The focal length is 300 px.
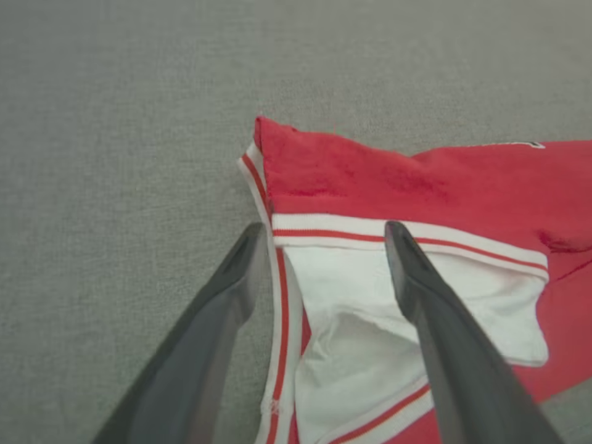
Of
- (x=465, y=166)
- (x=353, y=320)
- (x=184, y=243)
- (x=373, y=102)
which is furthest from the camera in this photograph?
(x=373, y=102)

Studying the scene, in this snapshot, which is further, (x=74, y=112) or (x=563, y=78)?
(x=563, y=78)

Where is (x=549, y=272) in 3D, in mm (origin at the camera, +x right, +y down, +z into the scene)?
(169, 34, 188)

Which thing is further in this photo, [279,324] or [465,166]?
[465,166]

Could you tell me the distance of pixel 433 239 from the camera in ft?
0.56

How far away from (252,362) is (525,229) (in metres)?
0.18

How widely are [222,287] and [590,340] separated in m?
0.24

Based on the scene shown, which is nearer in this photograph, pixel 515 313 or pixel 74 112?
pixel 515 313

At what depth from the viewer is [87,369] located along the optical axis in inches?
5.93

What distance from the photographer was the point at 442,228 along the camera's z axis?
0.17 m

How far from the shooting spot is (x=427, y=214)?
17.9 centimetres

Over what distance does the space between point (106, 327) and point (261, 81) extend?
18.8 centimetres

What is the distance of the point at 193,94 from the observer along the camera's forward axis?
0.21 metres

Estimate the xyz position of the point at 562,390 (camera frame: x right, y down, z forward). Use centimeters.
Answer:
(16.3, 10.4, 17.0)

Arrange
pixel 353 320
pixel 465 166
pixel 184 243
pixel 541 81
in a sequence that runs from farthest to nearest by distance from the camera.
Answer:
pixel 541 81
pixel 465 166
pixel 184 243
pixel 353 320

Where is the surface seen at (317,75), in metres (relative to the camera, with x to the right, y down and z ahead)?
(0.017, -0.116, 0.231)

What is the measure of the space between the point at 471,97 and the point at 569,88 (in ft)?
0.39

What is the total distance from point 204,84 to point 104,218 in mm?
116

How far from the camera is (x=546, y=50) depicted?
0.919 feet

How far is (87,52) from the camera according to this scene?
0.746ft

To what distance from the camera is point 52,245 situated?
0.555 ft

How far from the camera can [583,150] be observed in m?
0.22

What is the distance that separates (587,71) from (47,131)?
47.7 cm
